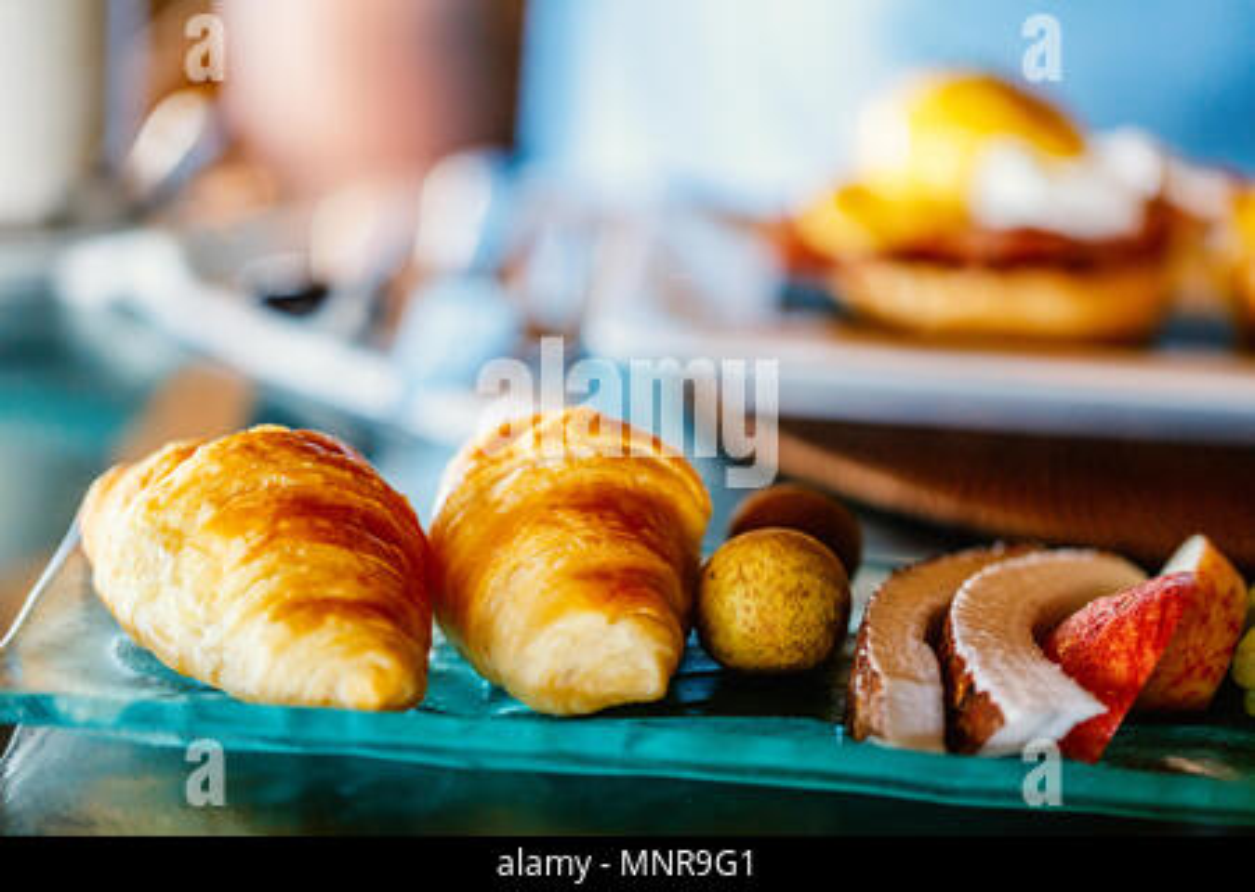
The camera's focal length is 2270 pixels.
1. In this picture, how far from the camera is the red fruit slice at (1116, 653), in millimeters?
454 millimeters
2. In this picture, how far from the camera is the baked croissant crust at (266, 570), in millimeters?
448 millimeters
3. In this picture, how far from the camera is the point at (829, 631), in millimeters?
480 millimeters
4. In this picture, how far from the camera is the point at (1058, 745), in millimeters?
438 millimeters
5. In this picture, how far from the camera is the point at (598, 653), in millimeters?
449 millimeters
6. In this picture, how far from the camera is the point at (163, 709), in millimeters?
439 millimeters
